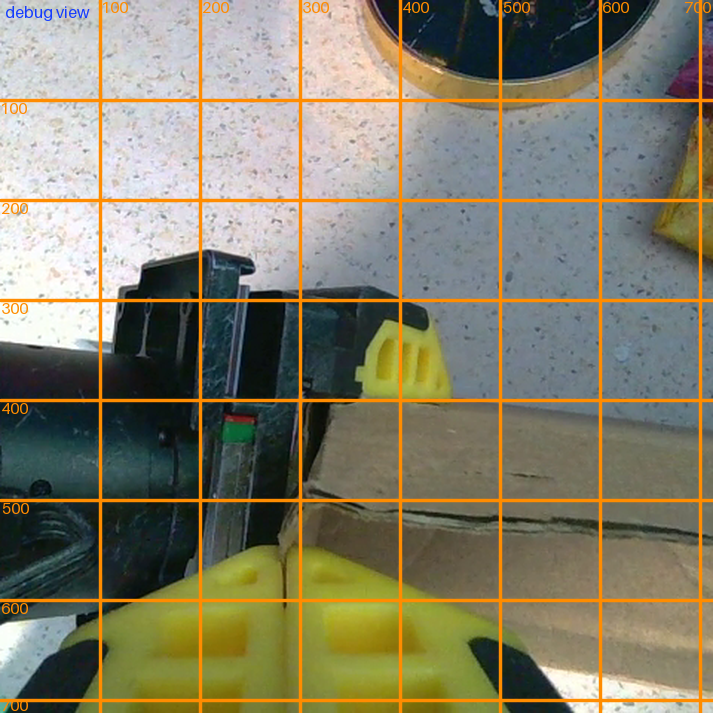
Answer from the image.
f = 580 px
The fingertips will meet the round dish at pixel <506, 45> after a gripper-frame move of 11.2cm right, 8.7cm up and 26.3cm forward.
